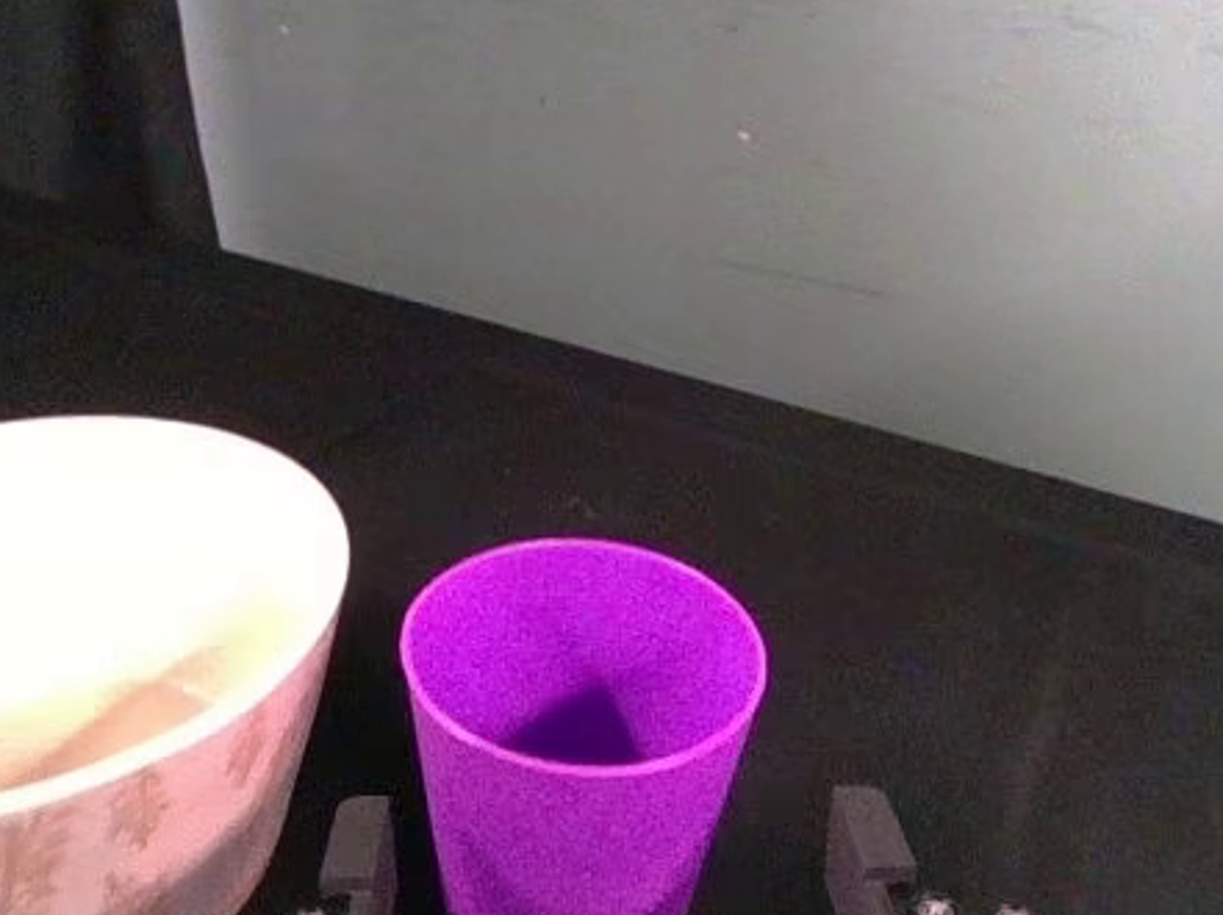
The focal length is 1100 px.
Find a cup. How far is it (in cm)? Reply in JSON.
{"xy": [583, 772], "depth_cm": 16.3}
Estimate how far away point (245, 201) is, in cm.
100.1
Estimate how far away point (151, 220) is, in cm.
90.2
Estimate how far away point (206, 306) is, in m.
0.541
